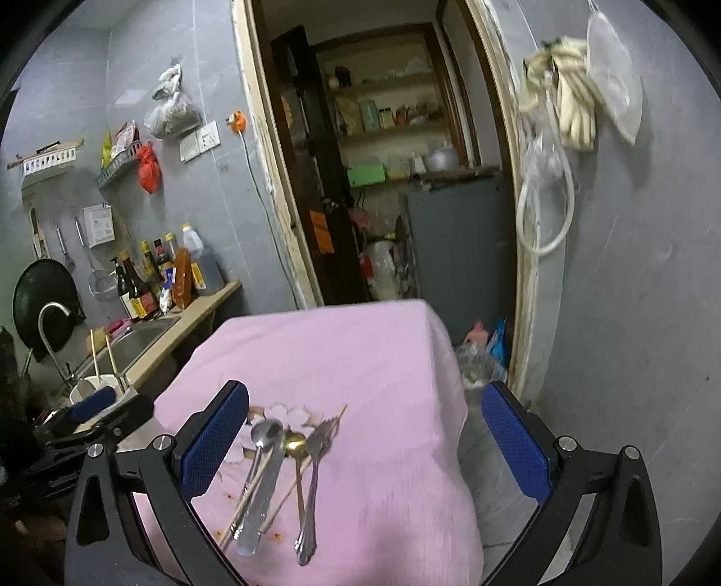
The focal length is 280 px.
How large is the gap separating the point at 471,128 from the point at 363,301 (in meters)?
1.35

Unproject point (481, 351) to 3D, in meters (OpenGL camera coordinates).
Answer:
(0.538, -0.218, -1.163)

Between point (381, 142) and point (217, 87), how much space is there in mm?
1443

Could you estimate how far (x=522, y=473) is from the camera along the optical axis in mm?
65

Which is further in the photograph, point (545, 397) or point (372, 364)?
point (545, 397)

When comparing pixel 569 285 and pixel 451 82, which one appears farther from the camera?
pixel 451 82

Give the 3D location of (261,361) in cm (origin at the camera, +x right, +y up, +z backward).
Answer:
(-17.1, -9.7, -44.0)

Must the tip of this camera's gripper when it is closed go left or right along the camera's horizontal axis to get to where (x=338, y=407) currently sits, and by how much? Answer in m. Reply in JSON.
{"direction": "left", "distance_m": 0.031}

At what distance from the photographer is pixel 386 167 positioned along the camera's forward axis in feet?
5.99

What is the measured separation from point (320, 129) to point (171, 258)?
1.11 m

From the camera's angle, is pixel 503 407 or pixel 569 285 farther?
pixel 569 285

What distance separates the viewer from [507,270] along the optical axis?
44.68 inches

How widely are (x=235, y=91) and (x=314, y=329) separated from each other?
0.75m

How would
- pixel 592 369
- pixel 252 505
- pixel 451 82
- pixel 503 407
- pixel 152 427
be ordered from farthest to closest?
1. pixel 451 82
2. pixel 592 369
3. pixel 152 427
4. pixel 252 505
5. pixel 503 407

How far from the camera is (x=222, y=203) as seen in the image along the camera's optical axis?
76.7cm

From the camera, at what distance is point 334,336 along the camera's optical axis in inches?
18.56

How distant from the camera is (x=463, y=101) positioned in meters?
1.35

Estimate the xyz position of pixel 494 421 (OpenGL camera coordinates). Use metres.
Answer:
(0.052, -0.046, -0.093)

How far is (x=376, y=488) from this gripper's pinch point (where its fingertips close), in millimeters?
162

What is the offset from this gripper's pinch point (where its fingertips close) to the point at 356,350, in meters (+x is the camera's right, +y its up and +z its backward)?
(-0.011, -0.035, -0.298)

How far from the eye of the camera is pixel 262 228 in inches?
31.44

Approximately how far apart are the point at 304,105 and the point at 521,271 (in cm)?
146.1

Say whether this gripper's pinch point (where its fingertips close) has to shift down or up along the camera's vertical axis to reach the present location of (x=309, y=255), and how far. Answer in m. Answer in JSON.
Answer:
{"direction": "up", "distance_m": 0.193}

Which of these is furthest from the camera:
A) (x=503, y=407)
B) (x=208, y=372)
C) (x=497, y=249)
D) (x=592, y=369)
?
(x=497, y=249)

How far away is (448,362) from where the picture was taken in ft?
1.53

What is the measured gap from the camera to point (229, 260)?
860 mm

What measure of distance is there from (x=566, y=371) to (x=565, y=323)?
0.519ft
